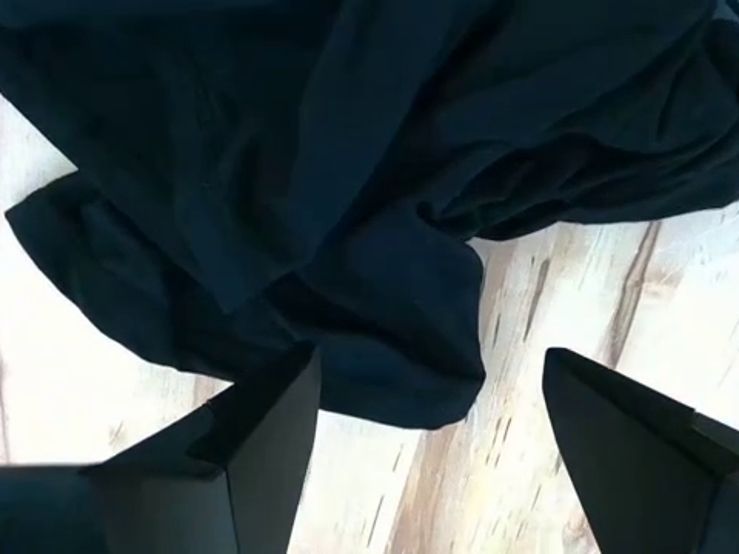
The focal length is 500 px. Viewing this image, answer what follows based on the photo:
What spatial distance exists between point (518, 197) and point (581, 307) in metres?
0.07

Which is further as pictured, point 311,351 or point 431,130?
point 431,130

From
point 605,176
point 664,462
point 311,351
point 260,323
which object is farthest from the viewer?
point 260,323

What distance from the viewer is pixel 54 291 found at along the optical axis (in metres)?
0.19

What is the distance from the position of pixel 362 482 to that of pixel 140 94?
0.609 ft

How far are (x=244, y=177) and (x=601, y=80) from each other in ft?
0.32

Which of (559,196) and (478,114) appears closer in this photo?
(478,114)

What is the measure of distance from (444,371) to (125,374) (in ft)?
0.42

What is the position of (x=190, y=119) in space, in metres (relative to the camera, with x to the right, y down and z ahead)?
(-0.053, -0.047, 0.149)

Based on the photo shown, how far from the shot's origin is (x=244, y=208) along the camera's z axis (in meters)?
0.14

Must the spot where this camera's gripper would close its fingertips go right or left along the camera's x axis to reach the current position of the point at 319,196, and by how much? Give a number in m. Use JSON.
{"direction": "left", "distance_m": 0.028}

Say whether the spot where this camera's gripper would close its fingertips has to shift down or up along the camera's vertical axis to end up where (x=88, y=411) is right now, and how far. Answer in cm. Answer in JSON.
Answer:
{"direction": "down", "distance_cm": 3.6}

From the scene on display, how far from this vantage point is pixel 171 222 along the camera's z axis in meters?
0.16

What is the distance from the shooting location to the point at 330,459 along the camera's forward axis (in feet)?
0.75

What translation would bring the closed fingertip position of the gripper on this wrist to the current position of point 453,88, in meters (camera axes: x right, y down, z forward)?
(0.006, -0.067, 0.017)

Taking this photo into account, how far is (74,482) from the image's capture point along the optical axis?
0.114 ft

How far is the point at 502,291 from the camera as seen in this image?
0.655ft

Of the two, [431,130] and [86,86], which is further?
[86,86]

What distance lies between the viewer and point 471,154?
134mm

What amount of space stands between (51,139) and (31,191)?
0.89 inches

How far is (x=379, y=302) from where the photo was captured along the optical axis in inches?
6.98

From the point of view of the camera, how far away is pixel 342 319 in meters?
0.18

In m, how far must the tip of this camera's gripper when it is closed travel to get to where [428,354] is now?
0.08

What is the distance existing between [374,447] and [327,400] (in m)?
0.05

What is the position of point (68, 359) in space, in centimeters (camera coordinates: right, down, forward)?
(-11.8, 3.2, 19.9)

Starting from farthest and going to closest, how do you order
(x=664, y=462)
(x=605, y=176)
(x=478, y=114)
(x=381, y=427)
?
(x=381, y=427) > (x=605, y=176) > (x=478, y=114) > (x=664, y=462)

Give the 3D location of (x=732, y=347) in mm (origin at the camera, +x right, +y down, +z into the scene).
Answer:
(162, 31, 213)
